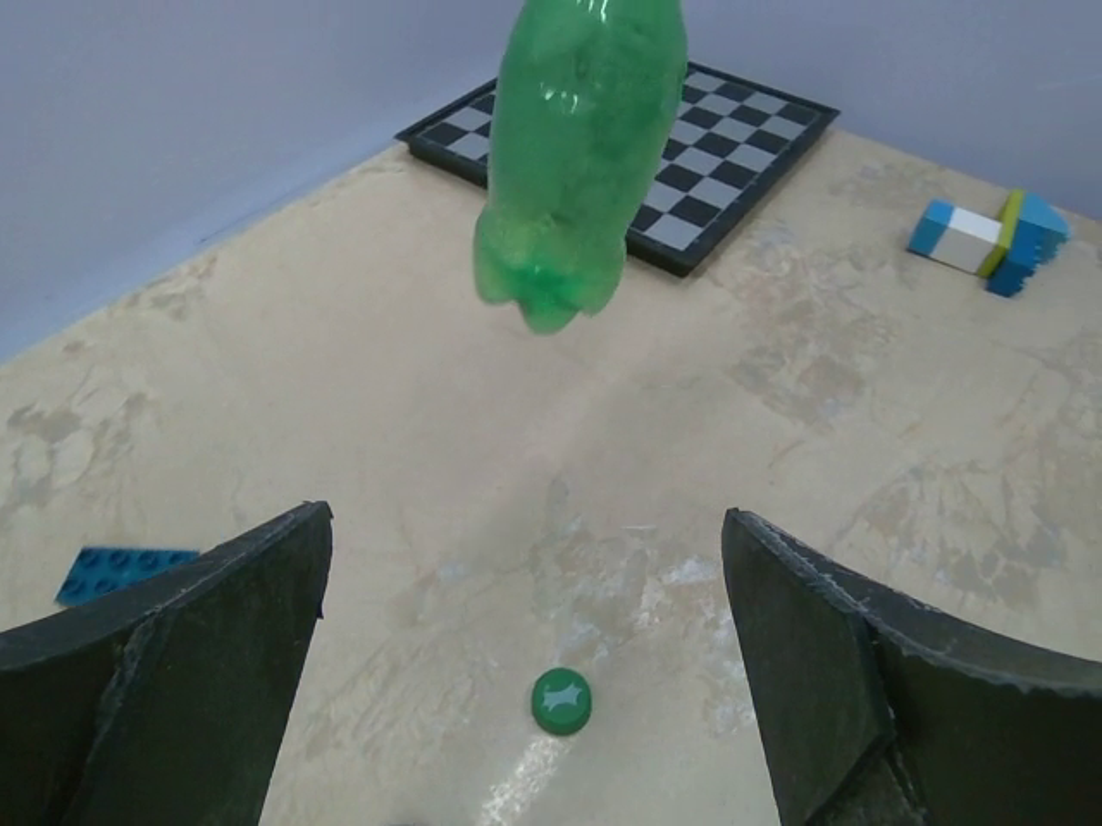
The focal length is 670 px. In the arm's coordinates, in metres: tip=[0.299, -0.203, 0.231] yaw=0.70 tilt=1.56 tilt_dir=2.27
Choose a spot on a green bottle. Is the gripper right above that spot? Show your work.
Green bottle: pixel (591, 78)
Where the gripper would land: (548, 774)
Offset right in the image ≈ 0.018 m
Offset up in the image ≈ 0.119 m
Image right, in the arm's axes = (cos(yaw), sin(yaw)) = (cos(0.70), sin(0.70)) = (0.765, 0.644)
Image up, in the arm's axes = (-sin(yaw), cos(yaw)) = (-0.644, 0.765)
Move = offset right × image right + offset up × image up = 0.018 × (0.765, 0.644) + 0.119 × (-0.644, 0.765) = (-0.063, 0.103) m
New position = tip + move = (0.299, -0.203) + (-0.063, 0.103) = (0.236, -0.100) m
Length of the move = √((-0.063)² + 0.103²) = 0.121 m
Lined up (within 0.02 m)? 0.121 ≥ 0.02, so no
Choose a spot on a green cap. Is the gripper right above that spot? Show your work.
Green cap: pixel (560, 692)
Where the gripper would land: (548, 774)
Offset right in the image ≈ 0.006 m
Offset up in the image ≈ 0.033 m
Image right, in the arm's axes = (cos(yaw), sin(yaw)) = (cos(0.70), sin(0.70)) = (0.765, 0.644)
Image up, in the arm's axes = (-sin(yaw), cos(yaw)) = (-0.644, 0.765)
Move = offset right × image right + offset up × image up = 0.006 × (0.765, 0.644) + 0.033 × (-0.644, 0.765) = (-0.017, 0.029) m
New position = tip + move = (0.299, -0.203) + (-0.017, 0.029) = (0.282, -0.174) m
Length of the move = √((-0.017)² + 0.029²) = 0.034 m
Lined up (within 0.02 m)? 0.034 ≥ 0.02, so no
